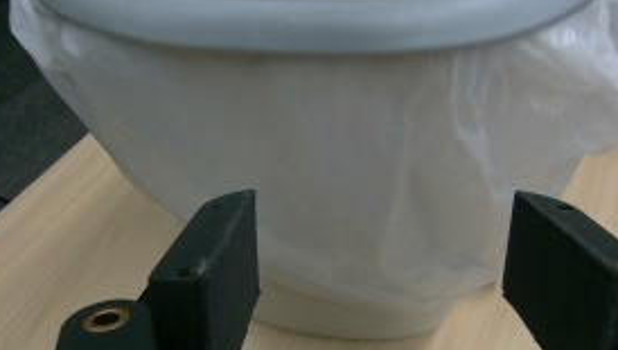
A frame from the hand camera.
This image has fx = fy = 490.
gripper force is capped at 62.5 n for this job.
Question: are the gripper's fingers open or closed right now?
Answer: open

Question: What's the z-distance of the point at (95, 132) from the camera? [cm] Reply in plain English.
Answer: Seen from the camera, the point at (95, 132) lies at a depth of 19 centimetres.

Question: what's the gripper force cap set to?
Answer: 62.5 n

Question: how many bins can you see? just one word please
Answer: one

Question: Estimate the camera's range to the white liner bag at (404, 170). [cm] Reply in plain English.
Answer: The camera depth at the white liner bag at (404, 170) is 17 centimetres.

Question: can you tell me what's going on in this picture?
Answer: a pale bin with a translucent white liner and a grey rim stands on a light wood surface, with two black gripper fingers in front of it.

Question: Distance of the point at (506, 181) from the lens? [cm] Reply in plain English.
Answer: From the lens, the point at (506, 181) is about 17 centimetres away.

